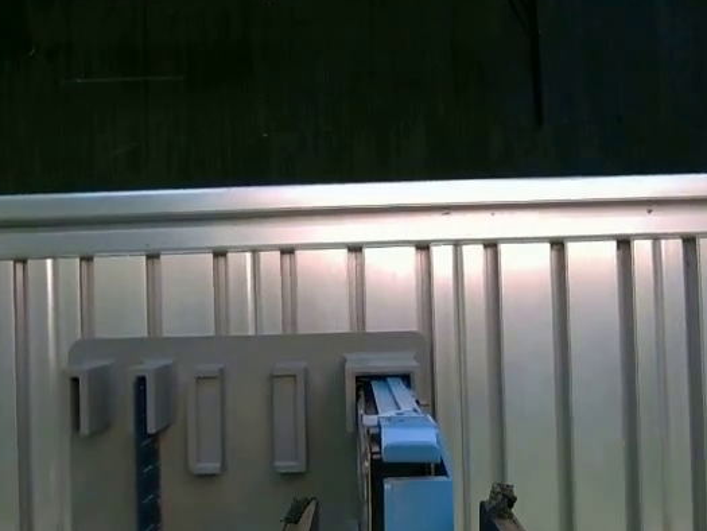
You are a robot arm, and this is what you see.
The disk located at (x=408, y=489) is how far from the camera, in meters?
0.151 m

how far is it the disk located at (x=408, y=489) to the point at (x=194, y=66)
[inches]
45.4 in

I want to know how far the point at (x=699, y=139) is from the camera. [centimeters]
114.5 cm

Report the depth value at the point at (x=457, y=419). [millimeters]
307 mm

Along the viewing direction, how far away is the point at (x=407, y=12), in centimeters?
114.9 cm

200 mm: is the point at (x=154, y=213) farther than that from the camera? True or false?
True

